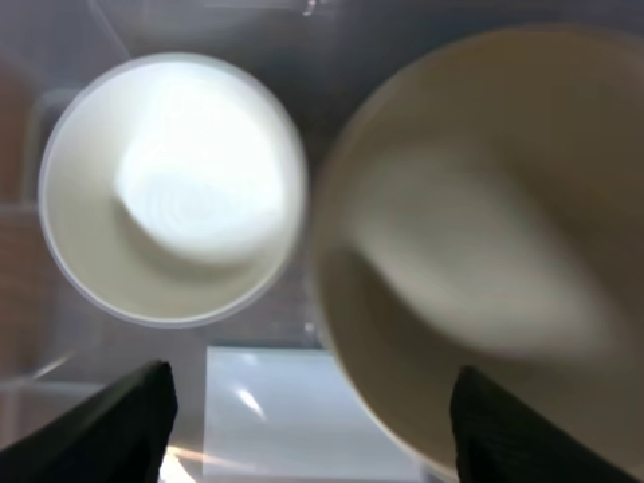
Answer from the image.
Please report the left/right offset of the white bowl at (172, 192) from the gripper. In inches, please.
left 2.8 in
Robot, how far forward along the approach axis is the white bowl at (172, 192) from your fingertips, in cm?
14.2 cm
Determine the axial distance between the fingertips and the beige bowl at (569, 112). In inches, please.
4.2 in
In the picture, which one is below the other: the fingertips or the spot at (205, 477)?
the spot at (205, 477)
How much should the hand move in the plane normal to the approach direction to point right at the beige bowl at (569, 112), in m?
right 0.104 m; up 0.046 m
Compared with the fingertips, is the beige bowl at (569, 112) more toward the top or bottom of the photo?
top
